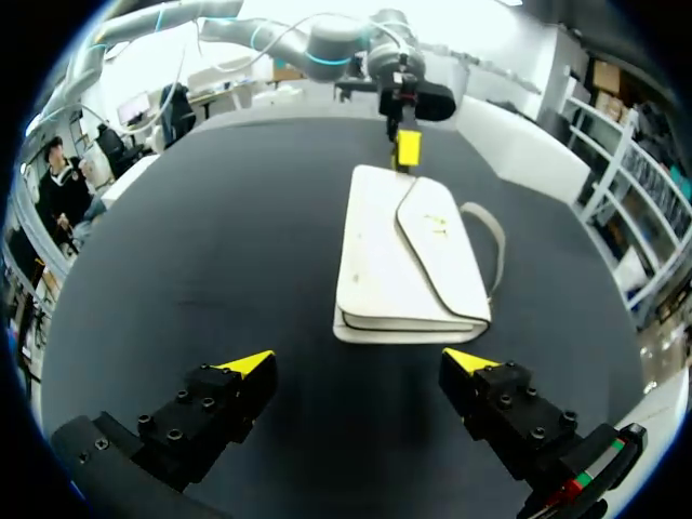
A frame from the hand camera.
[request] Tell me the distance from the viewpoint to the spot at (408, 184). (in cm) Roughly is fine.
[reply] 26
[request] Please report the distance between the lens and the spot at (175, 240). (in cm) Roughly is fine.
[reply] 26
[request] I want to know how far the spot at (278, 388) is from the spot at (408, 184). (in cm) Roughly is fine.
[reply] 25
